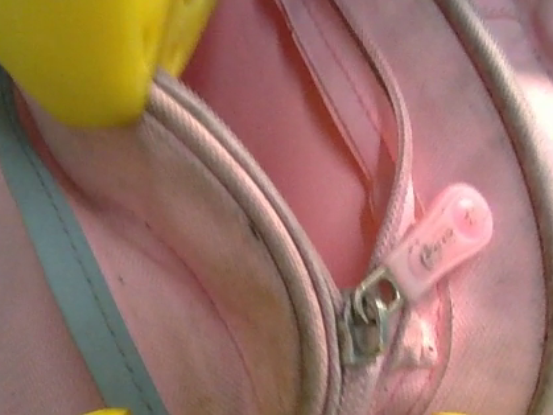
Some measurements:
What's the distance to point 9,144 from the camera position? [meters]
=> Approx. 0.115 m.
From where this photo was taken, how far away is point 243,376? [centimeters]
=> Approx. 10.0 cm.
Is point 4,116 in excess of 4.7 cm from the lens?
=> Yep.
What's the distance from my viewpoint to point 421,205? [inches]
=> Approx. 4.4 in.
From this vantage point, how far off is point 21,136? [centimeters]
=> Approx. 11.5 cm.
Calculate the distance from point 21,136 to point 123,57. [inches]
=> Approx. 1.8 in.
